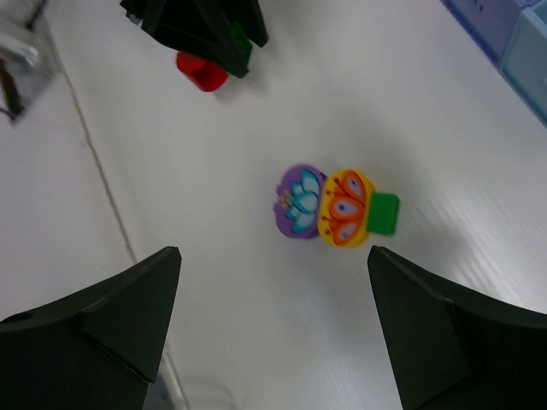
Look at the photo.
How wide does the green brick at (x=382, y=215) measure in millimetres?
The green brick at (x=382, y=215) is approximately 21 mm in width.
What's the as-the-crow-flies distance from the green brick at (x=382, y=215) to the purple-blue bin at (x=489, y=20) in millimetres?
A straight line from the green brick at (x=382, y=215) to the purple-blue bin at (x=489, y=20) would be 154 mm long.
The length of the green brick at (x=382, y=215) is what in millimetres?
Measured along its longest side, the green brick at (x=382, y=215) is about 30 mm.
